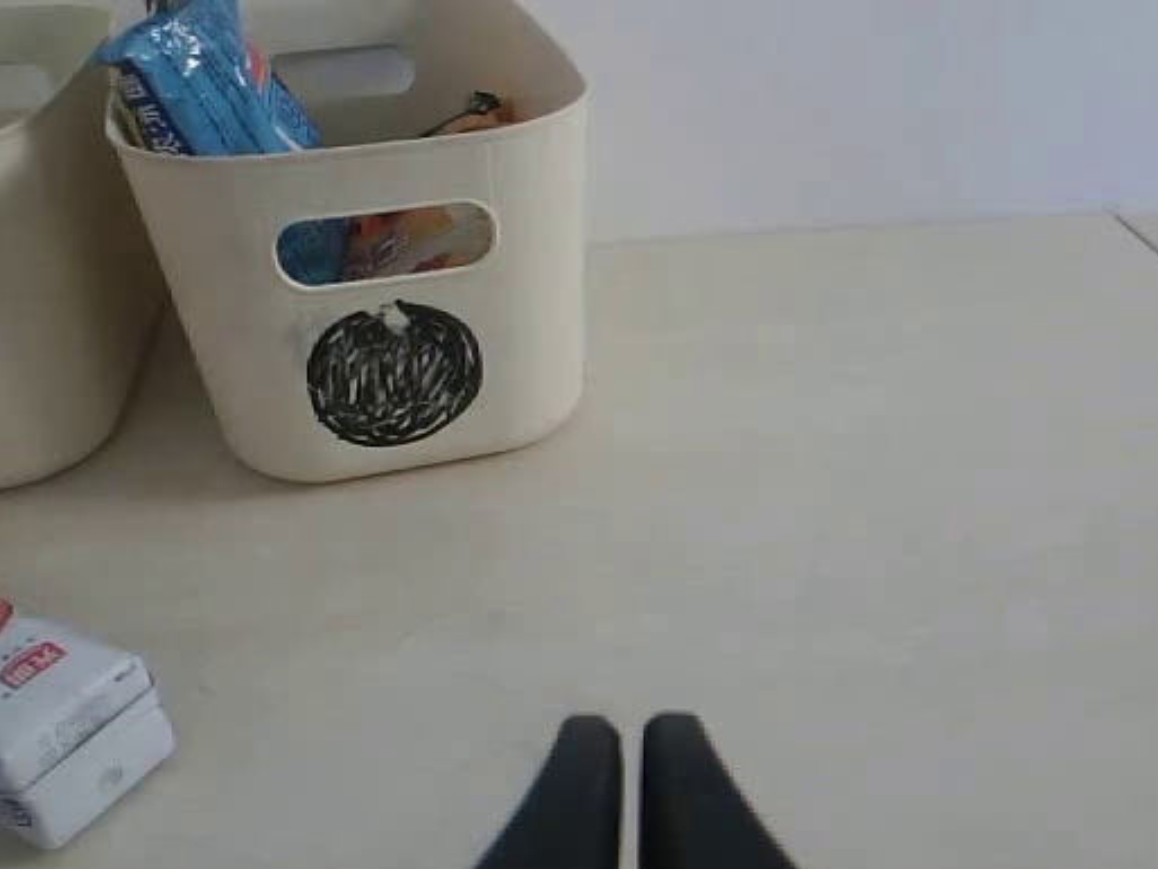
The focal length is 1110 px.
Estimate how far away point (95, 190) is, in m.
0.463
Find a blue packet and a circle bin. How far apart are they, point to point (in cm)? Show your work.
Blue packet: at (202, 91), depth ≈ 41.9 cm
Circle bin: at (457, 362), depth ≈ 44.3 cm
Offset across the image ≈ 13.3 cm
Depth offset = 44.3 - 41.9 = 2.4 cm
Total distance = sqrt(offset across the image^2 + depth offset^2) = sqrt(13.3^2 + 2.4^2) = 13.5 cm
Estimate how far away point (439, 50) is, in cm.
58.4
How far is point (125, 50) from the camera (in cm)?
39.3
